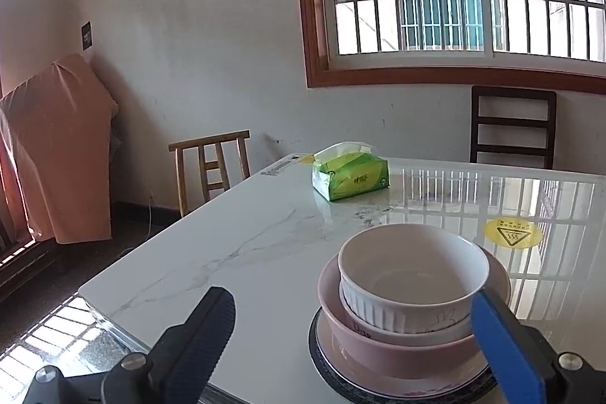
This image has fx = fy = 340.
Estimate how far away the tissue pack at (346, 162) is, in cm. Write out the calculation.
True size ≈ 11.2 cm
Edge pixels: (341, 142), (355, 195)
Apparent size = √((355 − 341)² + (195 − 142)²) = 55 px
Distance from the camera = focal length × true size ÷ apparent size = 340 × 11.2 ÷ 55 = 69.2 cm
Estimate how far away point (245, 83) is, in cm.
151.9
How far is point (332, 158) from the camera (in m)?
0.663
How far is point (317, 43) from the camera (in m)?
1.350
